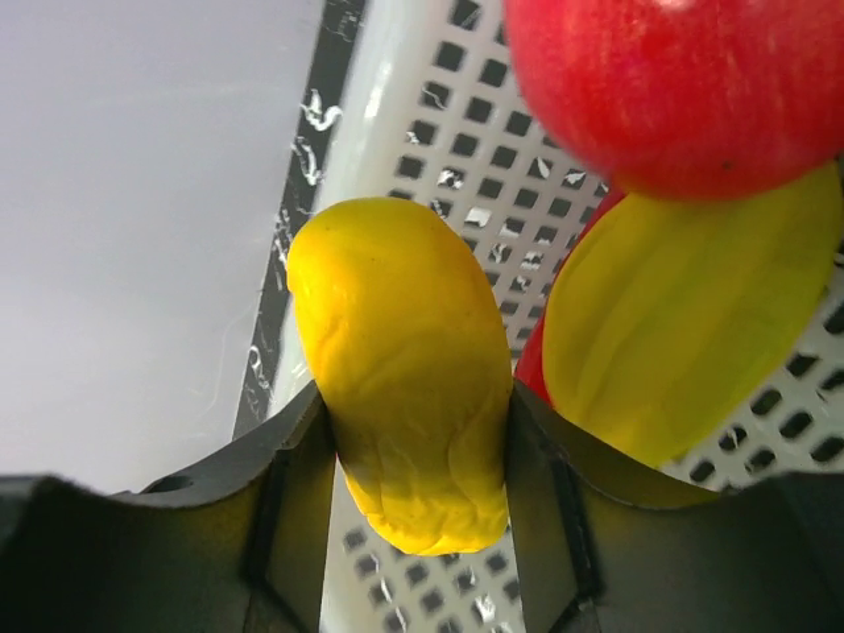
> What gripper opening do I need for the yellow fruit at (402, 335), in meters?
0.043 m
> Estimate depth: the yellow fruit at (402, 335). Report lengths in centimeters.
10.7 cm
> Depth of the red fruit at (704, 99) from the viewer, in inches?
3.3 in
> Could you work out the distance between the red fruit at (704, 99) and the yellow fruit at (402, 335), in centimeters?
6.9 cm
